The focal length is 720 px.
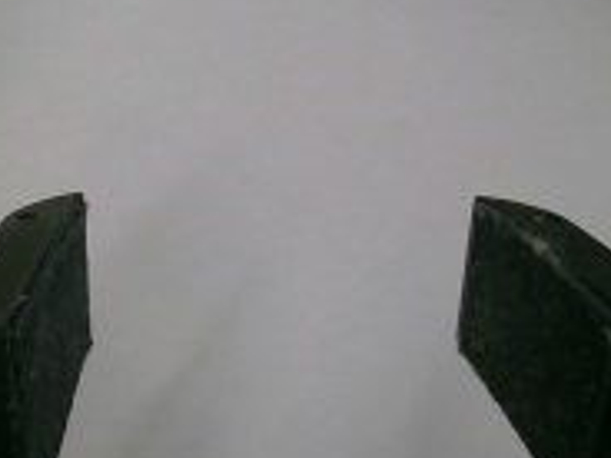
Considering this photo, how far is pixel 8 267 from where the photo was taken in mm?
80

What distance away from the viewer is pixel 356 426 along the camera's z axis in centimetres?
17.3

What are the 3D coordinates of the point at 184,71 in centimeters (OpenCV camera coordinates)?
(-3.5, -4.5, 20.5)

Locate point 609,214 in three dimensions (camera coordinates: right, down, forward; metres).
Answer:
(0.089, -0.004, 0.228)

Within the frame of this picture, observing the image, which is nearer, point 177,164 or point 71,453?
point 71,453

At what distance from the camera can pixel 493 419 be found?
0.609 ft

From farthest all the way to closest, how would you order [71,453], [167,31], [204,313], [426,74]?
[426,74] > [167,31] > [204,313] > [71,453]

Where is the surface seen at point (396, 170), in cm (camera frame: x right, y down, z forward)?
(2.5, -1.6, 21.1)

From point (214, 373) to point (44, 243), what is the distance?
88 mm

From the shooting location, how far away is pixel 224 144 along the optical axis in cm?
19.8

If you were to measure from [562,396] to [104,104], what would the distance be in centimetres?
14.6

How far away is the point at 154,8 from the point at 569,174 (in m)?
0.13

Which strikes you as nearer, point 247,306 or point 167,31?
point 247,306

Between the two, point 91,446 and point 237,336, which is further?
point 237,336

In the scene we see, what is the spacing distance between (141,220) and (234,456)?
0.06 m

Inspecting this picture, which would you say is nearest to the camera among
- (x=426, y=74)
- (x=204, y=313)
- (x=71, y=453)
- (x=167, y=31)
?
(x=71, y=453)

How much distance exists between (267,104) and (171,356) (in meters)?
0.08

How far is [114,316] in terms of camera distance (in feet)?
0.55

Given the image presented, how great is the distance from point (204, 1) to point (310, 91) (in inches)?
1.71

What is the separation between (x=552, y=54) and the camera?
0.824 ft

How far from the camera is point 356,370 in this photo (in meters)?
0.18

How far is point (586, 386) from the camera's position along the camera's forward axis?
0.264 feet

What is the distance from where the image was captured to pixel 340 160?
207 mm
